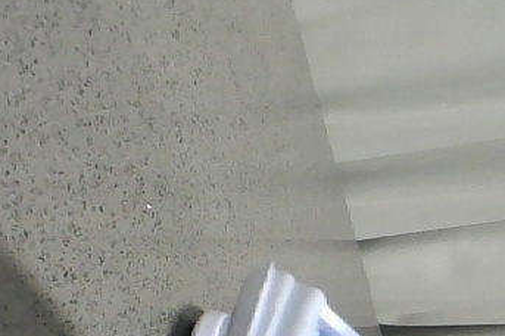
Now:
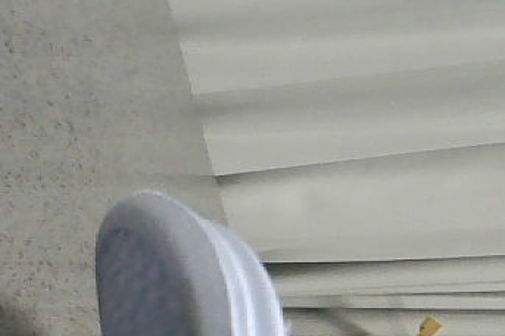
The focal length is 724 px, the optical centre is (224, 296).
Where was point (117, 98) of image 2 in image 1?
[268, 174]
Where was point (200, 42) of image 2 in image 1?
[343, 114]
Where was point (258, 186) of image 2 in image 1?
[401, 250]
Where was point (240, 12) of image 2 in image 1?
[383, 83]
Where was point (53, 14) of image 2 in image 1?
[215, 103]
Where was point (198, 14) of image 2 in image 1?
[340, 88]
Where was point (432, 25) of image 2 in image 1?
out of view
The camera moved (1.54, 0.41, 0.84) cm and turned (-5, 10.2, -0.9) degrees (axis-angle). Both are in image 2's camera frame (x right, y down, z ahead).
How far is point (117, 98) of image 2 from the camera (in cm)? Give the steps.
Match in image 1: (268, 174)
Lens distortion: small
Corrected for the turn = (268, 174) rotated by (5, -10.2, 0.9) degrees = (141, 107)
Shift in x = 141 − 117 = 24 px
Pixels from centre = 141 − 224 = -83 px
Depth = (focal length × move right − pixels from centre × move ahead) ÷ shift = (724 × 1.54 − (-83) × 0.84) ÷ 24 = (1114.96 − (-69.72)) ÷ 24 = 1184.68 ÷ 24 = 49.4 cm
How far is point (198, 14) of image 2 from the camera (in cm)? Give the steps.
Match in image 1: (340, 88)
Lens distortion: small
Corrected for the turn = (340, 88) rotated by (5, -10.2, 0.9) degrees = (215, 22)
Shift in x = 215 − 198 = 17 px
Pixels from centre = 215 − 224 = -9 px
Depth = (focal length × move right − pixels from centre × move ahead) ÷ shift = (724 × 1.54 − (-9) × 0.84) ÷ 17 = (1114.96 − (-7.56)) ÷ 17 = 1122.52 ÷ 17 = 66.0 cm
